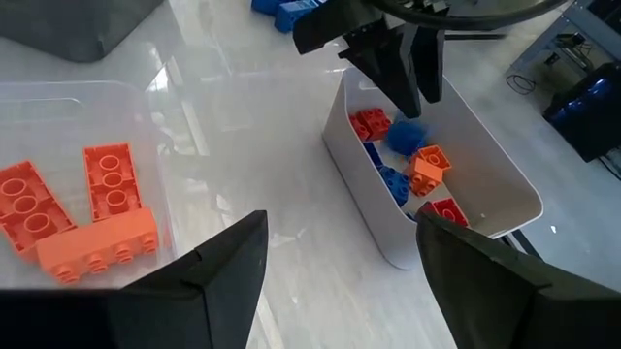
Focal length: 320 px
The distance from the camera to the point at (x=531, y=122) exceeds that to the point at (x=296, y=134) by 1858 millimetres.
The point at (x=270, y=285) appears at a camera distance of 252 millimetres.
The range offset of the point at (x=21, y=67) beyond the point at (x=27, y=186) is 80 millimetres.
From where the picture was taken, the point at (x=503, y=204) is about 315 millimetres away.
Taking depth into account, the point at (x=531, y=122) and the point at (x=602, y=95) are 404 millimetres apart.
